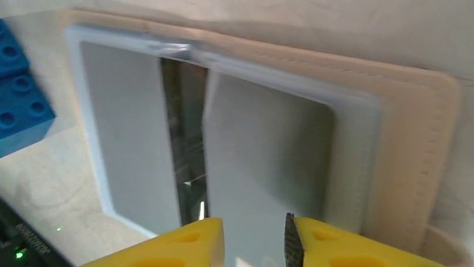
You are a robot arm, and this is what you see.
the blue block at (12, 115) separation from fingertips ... 162 millimeters
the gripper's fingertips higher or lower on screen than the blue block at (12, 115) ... lower
